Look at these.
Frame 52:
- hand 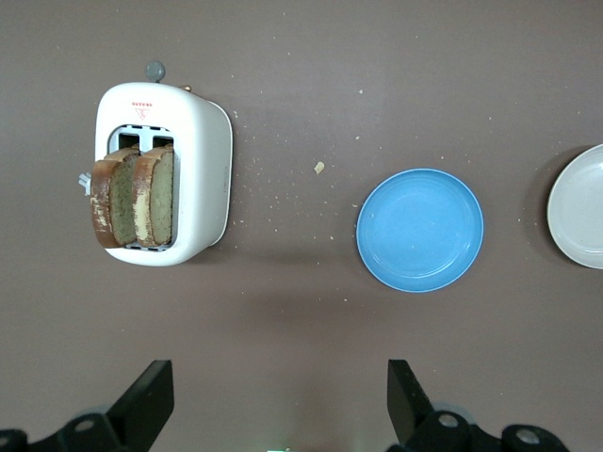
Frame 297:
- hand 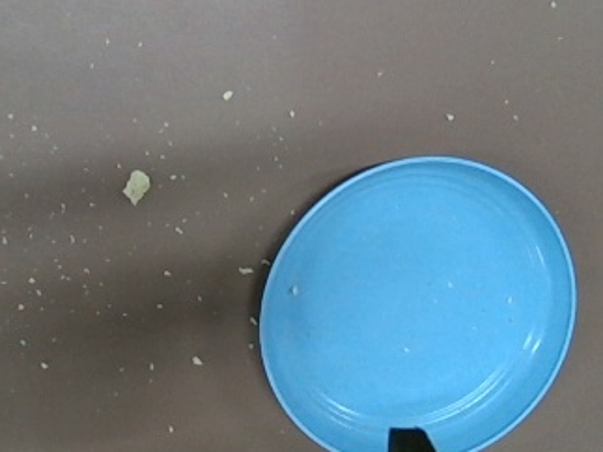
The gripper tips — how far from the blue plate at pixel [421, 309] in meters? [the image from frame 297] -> Estimated at 0.322 m.
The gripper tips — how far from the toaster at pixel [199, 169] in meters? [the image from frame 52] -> It measures 0.329 m.
